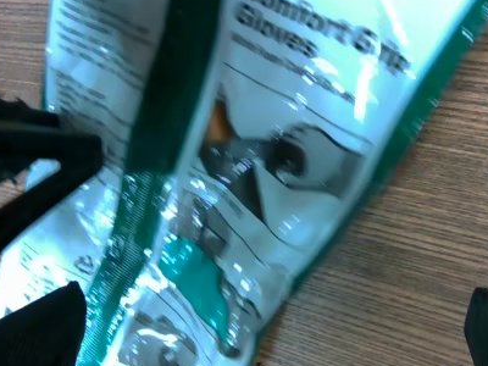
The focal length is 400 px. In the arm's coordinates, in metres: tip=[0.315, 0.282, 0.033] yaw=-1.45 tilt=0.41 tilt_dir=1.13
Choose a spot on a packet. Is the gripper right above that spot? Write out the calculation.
Packet: at (253, 59)
Spot straight below the gripper: (315, 244)
Offset right in the picture ~ -0.019 m
Offset up in the picture ~ 0.059 m
Picture right, in the arm's axes = (cos(yaw), sin(yaw)) = (cos(-1.45), sin(-1.45)) = (0.121, -0.993)
Picture up, in the arm's axes = (-sin(yaw), cos(yaw)) = (0.993, 0.121)
Move = offset right * picture right + offset up * picture up = -0.019 * (0.121, -0.993) + 0.059 * (0.993, 0.121) = (0.056, 0.026) m
Target = tip + move = (0.315, 0.282) + (0.056, 0.026) = (0.371, 0.308) m
Length of the move = sqrt(0.056**2 + 0.026**2) = 0.062 m
Lined up (within 0.02 m)? 0.062 >= 0.02, so no
